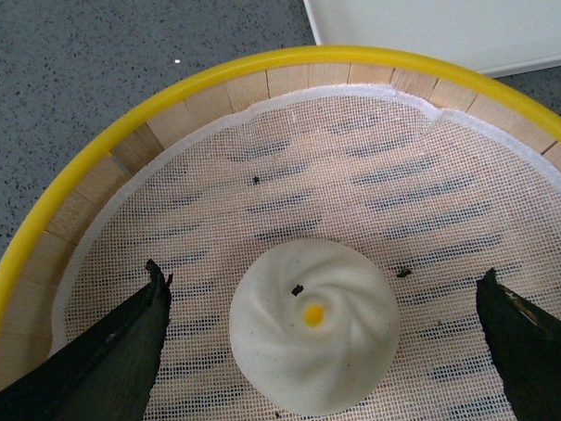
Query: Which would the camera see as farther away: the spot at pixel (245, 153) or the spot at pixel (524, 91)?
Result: The spot at pixel (524, 91).
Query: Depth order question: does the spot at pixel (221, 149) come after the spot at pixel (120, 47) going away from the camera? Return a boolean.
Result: False
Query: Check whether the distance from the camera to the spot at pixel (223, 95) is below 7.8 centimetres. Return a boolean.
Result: False
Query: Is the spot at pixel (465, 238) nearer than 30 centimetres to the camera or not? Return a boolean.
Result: True
